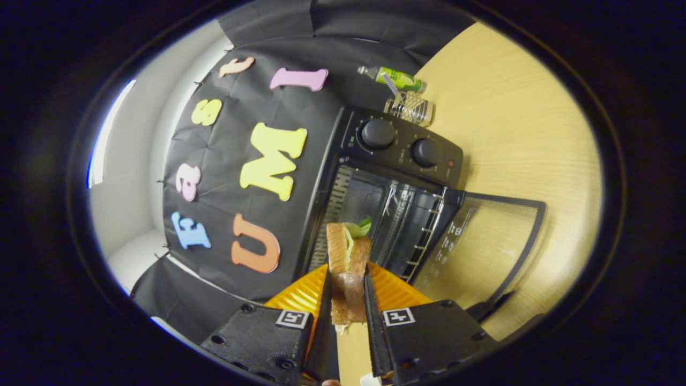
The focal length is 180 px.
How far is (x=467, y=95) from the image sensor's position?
0.670 feet

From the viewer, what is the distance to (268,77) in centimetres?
64.6

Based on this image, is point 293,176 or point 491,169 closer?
point 491,169

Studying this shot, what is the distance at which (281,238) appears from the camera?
76.9cm

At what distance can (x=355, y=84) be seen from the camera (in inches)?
25.10

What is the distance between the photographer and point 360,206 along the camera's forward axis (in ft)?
1.419

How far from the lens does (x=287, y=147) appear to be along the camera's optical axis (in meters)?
0.718

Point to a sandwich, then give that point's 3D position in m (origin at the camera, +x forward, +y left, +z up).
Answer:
(347, 268), at (0.121, -0.001, -0.058)

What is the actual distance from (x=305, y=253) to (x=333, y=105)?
2.342ft

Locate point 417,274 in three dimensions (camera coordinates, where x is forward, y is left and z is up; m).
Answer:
(0.225, -0.106, -0.127)

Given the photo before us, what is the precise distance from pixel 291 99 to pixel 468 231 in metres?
0.871

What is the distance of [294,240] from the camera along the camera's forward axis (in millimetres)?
762

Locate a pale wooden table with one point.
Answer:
[509, 134]

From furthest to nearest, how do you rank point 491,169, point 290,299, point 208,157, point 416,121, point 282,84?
point 208,157 > point 282,84 > point 416,121 > point 491,169 > point 290,299

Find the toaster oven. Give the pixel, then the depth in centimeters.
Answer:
[399,182], 20.1 centimeters

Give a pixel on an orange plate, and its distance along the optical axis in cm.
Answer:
[297, 295], 8.7 cm

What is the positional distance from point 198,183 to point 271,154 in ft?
1.922

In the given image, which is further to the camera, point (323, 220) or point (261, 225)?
point (261, 225)

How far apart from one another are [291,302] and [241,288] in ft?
3.531

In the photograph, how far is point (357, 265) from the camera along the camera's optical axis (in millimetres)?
122

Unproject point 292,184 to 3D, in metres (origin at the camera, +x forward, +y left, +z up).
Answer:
(0.739, 0.235, 0.080)
